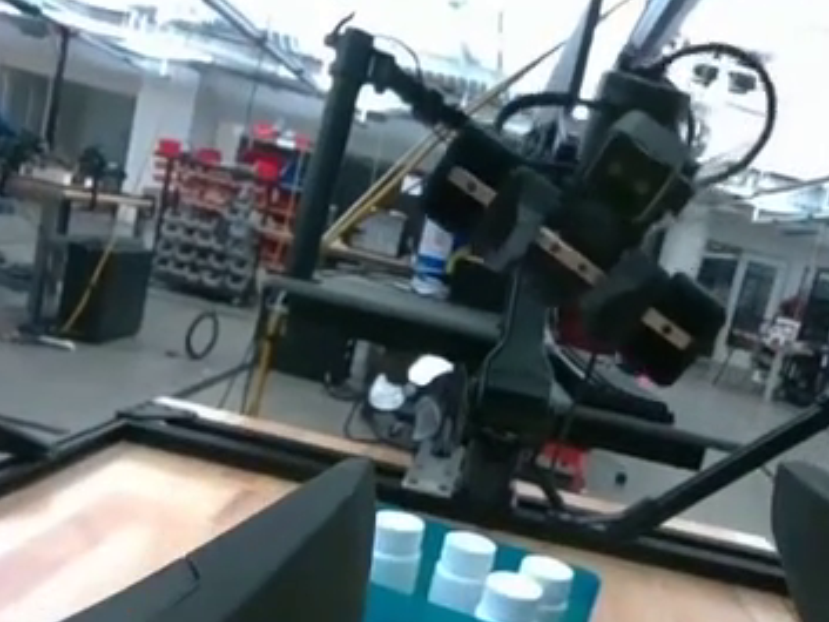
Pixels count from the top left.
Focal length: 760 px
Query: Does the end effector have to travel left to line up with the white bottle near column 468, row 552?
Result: Yes
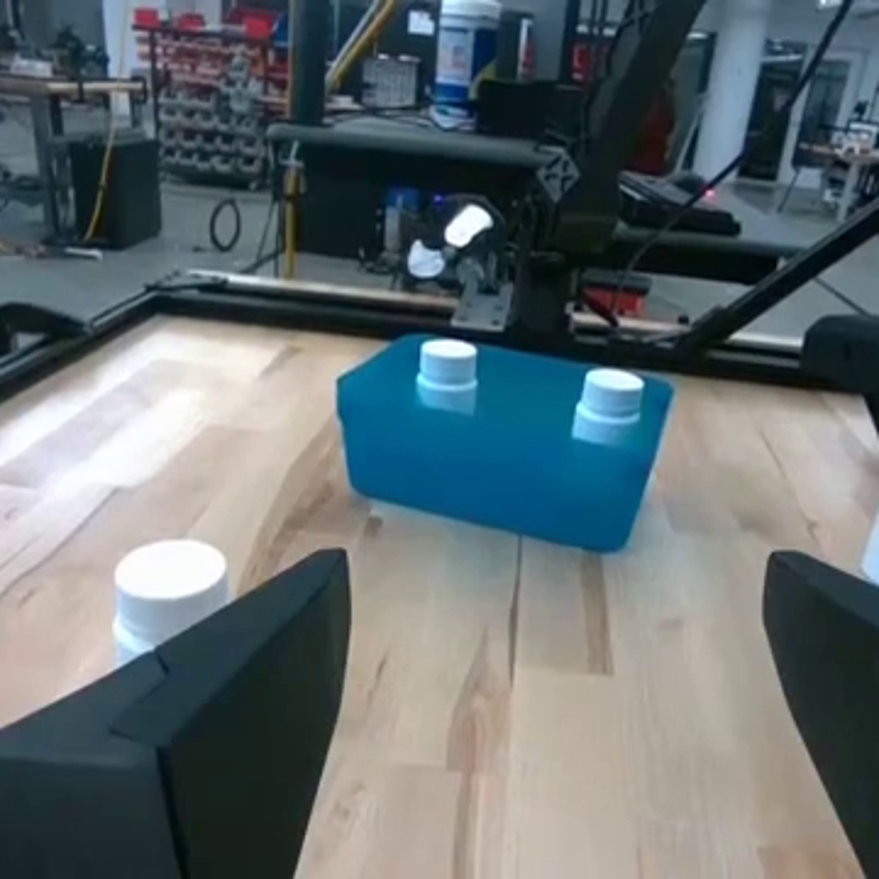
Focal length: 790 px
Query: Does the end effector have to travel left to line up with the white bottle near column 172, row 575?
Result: Yes
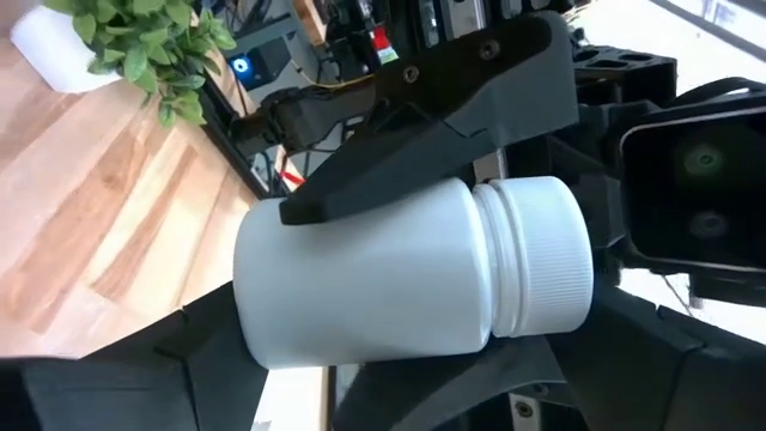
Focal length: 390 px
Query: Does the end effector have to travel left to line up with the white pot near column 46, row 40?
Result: Yes
